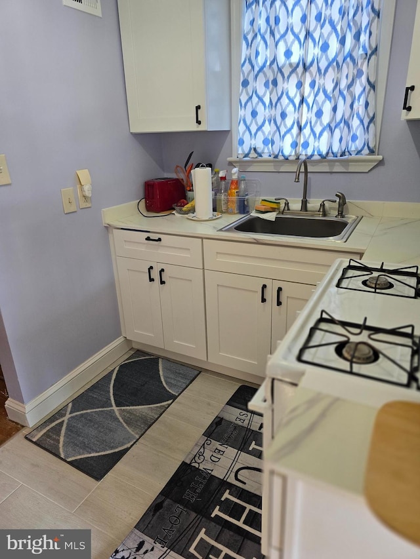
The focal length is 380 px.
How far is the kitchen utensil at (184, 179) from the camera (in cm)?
260.0
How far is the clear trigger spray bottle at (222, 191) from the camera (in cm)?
243.2
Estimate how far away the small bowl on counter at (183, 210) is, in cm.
244.7
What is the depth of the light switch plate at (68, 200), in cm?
204.7
